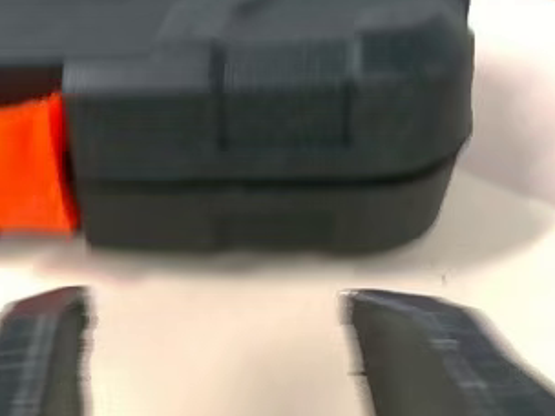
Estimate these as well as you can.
Question: Looking at this photo, is the point at 373,322 or the point at 119,254 farther from where the picture was taken?
Answer: the point at 119,254

Question: Looking at this photo, is the point at 99,99 or the point at 4,252 farther from where the picture was taken?
Answer: the point at 4,252

Question: What's the length of the vector from the case seen at 145,52 to the point at 4,252? Measure in centimeters.
Answer: 7.3 cm

Question: the camera and the point at 395,35 less than 40 cm apart? Write 1 for yes and 0 for no.
Answer: 1

Question: The case seen at 145,52: more than 7 cm from the lens or not? Write 1 for yes and 0 for no.
Answer: 1

